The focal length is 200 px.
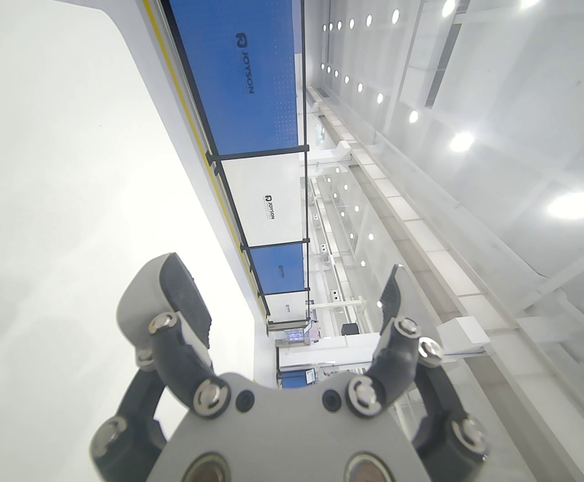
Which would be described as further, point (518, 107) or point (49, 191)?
point (518, 107)

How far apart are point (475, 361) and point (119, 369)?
4074 mm

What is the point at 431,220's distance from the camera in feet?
11.880

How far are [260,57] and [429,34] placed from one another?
3.563 m

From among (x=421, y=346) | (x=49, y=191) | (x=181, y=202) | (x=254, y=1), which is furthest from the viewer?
(x=254, y=1)

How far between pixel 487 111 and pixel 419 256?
7.121 ft

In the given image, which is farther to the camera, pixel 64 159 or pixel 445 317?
pixel 445 317

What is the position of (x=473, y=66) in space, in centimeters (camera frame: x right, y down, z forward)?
(232.9, -215.4, 249.0)

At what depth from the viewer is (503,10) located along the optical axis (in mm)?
2110

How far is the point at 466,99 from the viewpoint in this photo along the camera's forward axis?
264.5 cm

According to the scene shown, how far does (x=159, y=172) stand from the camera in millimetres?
319

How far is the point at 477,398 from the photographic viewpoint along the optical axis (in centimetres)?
266.5

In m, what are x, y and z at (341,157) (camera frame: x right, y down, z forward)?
(1.470, -2.137, 5.113)

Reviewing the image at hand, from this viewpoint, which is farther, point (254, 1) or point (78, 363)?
point (254, 1)

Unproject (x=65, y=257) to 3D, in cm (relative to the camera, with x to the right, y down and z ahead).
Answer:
(-18.8, 1.3, 17.5)

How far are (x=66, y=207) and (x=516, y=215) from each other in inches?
145.13

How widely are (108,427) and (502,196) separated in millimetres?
3715

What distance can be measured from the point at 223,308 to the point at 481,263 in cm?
379.0

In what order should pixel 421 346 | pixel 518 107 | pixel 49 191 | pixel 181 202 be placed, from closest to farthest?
pixel 421 346 → pixel 49 191 → pixel 181 202 → pixel 518 107

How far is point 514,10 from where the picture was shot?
202.5cm

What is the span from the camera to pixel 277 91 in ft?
4.085

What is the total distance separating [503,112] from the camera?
2.271 m

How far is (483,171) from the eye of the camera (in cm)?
264.6
